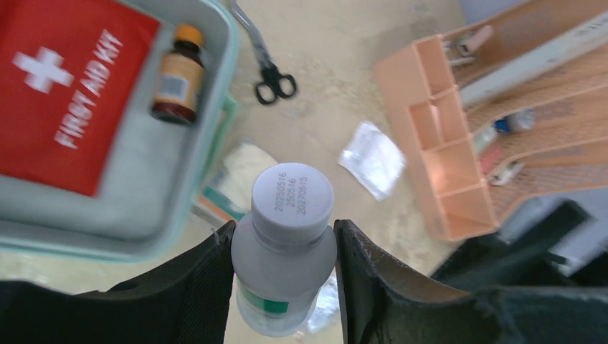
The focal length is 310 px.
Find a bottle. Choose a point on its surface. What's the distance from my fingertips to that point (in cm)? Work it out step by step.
Where the fingertips would meet: pixel (292, 227), depth ≈ 14.8 cm
Bottle: pixel (284, 239), depth ≈ 10.5 cm
Forward = object depth − fingertip depth = 10.5 − 14.8 = -4.3 cm
Right of the fingertips ≈ -0.1 cm
Down from the fingertips ≈ -0.3 cm
Distance = √(forward² + right² + down²) = √((-4.3)² + (-0.1)² + (-0.3)²) = 4.3 cm
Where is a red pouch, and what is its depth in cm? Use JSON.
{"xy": [77, 42], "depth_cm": 28.0}
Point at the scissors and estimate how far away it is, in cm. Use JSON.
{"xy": [273, 77], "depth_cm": 40.7}
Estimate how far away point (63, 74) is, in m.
0.274
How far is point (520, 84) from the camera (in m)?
0.588
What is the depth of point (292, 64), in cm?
42.8
